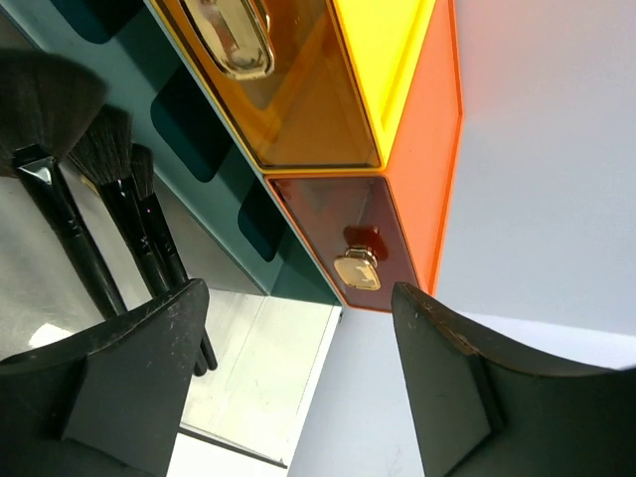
Q: how far left or right do the fingers have to go to be in line with the drawer box at (417, 139)
A: 70 millimetres to the right.
Q: gap between jaw tips and the brushes at (126, 214)?
A: About 122 millimetres.
Q: From the fingertips, how far forward (along the gripper axis) is the drawer box at (417, 139)?
A: About 123 millimetres.
